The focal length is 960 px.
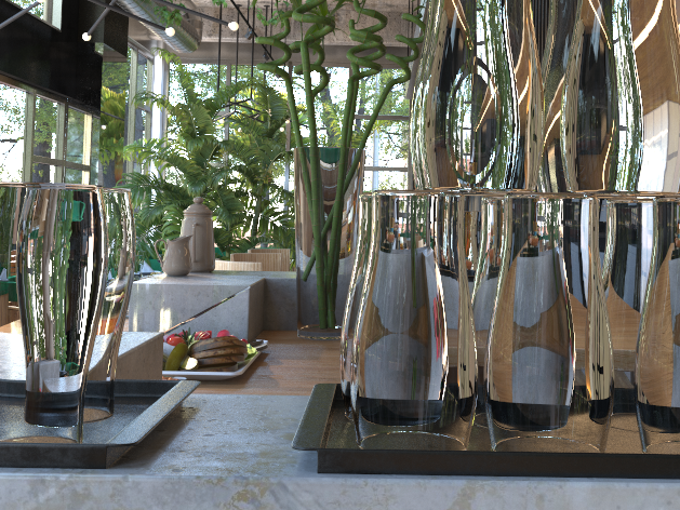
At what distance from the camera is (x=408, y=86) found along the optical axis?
6.77 m

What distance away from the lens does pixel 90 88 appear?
11.0 m

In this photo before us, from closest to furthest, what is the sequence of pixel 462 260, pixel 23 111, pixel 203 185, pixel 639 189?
1. pixel 639 189
2. pixel 462 260
3. pixel 23 111
4. pixel 203 185

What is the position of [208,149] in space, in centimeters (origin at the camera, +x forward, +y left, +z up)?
(1130, 154, 124)

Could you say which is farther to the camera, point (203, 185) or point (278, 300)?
point (203, 185)

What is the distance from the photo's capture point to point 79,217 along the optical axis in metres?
0.75

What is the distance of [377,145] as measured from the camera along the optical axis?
49.5ft

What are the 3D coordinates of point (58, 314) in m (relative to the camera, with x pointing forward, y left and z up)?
(0.74, 0.21, -0.04)

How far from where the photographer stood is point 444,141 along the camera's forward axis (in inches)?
29.6

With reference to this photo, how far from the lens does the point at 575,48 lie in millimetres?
760

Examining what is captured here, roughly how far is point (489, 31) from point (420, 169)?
0.53 feet

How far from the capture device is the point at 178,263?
282cm

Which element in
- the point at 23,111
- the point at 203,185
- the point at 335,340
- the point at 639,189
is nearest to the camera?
the point at 639,189

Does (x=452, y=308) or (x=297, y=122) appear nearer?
(x=452, y=308)

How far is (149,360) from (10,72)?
832cm

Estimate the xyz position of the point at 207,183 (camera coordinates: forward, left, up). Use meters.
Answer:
(10.83, 1.48, 0.81)

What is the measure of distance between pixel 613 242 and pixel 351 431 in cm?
29

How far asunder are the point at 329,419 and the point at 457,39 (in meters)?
0.34

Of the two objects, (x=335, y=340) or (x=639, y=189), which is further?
(x=335, y=340)

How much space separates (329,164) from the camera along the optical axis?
2.56m

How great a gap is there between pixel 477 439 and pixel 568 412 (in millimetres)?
112

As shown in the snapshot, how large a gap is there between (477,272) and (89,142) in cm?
1059

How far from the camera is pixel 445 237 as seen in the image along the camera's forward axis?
76 cm
